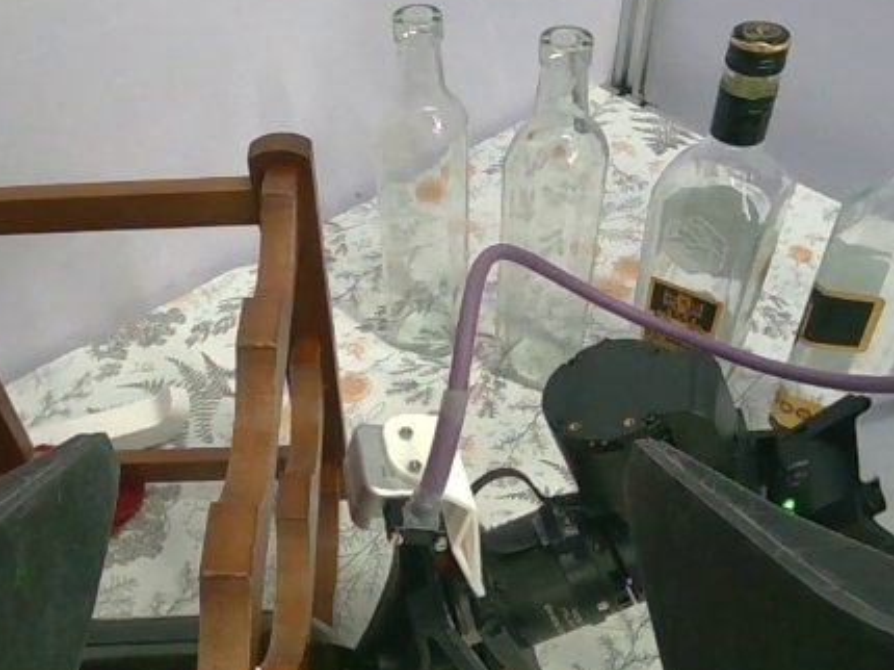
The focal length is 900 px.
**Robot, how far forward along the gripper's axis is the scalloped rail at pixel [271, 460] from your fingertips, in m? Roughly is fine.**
0.09 metres

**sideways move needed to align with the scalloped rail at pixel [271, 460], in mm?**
Left by 39 millimetres

